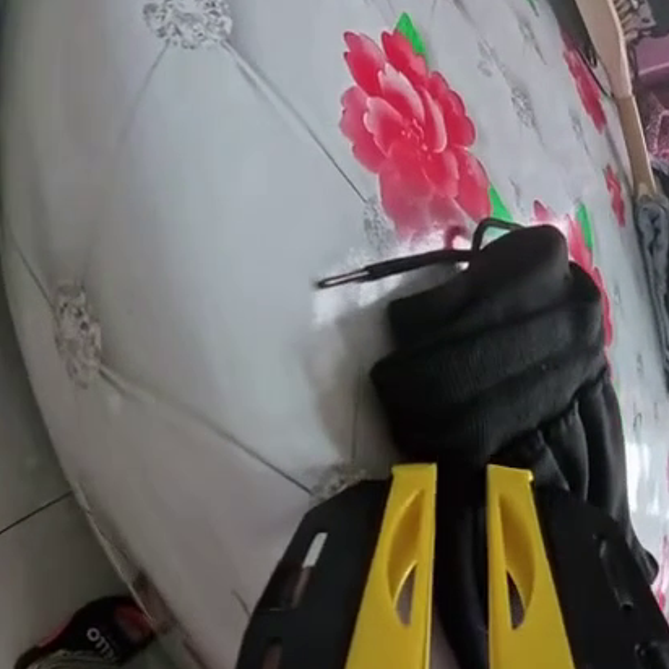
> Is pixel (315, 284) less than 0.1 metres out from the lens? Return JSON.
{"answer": false}
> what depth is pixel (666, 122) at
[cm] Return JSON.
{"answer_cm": 71.3}
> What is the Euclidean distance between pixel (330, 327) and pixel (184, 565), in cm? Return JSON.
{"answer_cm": 10.1}
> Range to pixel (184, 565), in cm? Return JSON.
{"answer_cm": 14.7}
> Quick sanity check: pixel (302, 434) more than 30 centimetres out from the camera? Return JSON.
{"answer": false}
